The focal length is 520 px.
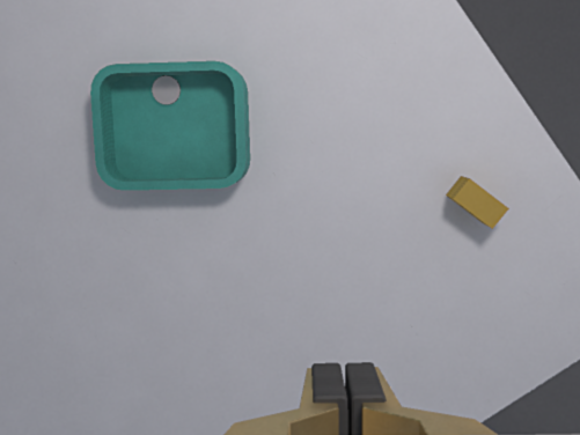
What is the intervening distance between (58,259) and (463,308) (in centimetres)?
34.3

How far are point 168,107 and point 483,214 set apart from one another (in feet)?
0.857

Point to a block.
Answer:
(477, 201)

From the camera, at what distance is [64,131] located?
43.1 cm

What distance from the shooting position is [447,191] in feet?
1.372

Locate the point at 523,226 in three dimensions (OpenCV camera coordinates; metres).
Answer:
(0.190, 0.007, 0.418)

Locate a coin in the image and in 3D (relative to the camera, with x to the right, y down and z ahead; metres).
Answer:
(166,90), at (-0.099, -0.101, 0.415)

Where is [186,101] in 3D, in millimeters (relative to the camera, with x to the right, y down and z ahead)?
(-83, -93, 418)

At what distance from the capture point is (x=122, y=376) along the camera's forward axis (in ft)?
1.512

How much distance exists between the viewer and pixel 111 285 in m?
0.449

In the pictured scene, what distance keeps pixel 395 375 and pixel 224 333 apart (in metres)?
0.150

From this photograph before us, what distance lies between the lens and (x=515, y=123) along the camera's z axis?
40.6 centimetres

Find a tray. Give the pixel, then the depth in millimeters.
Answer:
[170, 130], 422 millimeters

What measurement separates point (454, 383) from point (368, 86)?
259 mm

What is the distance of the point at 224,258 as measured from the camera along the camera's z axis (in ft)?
1.440

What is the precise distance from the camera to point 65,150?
433 millimetres

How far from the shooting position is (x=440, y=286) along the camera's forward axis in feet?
1.412
